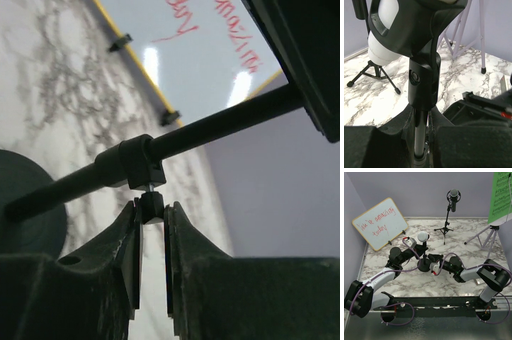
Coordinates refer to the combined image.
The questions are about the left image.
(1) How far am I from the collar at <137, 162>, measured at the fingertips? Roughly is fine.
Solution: 3 cm
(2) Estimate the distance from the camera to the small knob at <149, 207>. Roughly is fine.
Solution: 13 cm
